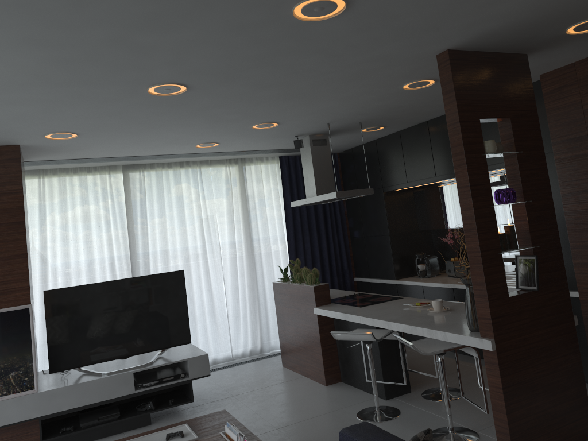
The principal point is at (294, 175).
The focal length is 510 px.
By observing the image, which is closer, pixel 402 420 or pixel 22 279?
pixel 402 420

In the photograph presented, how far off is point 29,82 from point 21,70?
205 millimetres

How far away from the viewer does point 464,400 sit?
413 centimetres

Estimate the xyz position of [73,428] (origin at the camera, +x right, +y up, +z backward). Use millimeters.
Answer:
(-1828, -2093, -4199)

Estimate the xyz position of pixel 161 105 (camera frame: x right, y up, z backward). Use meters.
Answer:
(-0.96, 0.50, -3.68)

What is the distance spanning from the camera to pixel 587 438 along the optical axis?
322 centimetres

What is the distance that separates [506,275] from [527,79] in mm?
2736

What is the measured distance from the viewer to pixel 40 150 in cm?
466

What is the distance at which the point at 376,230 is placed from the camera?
21.7 feet

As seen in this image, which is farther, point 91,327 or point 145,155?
point 145,155

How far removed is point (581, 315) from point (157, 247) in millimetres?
4514

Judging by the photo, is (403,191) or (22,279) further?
(403,191)

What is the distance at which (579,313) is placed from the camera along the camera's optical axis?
13.6 ft

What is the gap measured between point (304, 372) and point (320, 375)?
37 centimetres

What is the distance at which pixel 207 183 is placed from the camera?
21.4 feet

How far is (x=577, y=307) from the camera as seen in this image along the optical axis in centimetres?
416

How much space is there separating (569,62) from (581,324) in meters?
2.10

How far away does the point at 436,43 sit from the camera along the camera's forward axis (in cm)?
307

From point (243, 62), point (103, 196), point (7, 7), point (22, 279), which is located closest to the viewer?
point (7, 7)

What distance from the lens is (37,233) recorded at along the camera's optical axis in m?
5.67

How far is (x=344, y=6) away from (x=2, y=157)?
336 cm

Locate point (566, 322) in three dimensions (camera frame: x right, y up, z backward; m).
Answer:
(1.77, -0.96, -3.29)

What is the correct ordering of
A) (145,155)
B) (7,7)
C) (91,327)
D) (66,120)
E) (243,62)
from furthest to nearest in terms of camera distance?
(145,155), (91,327), (66,120), (243,62), (7,7)
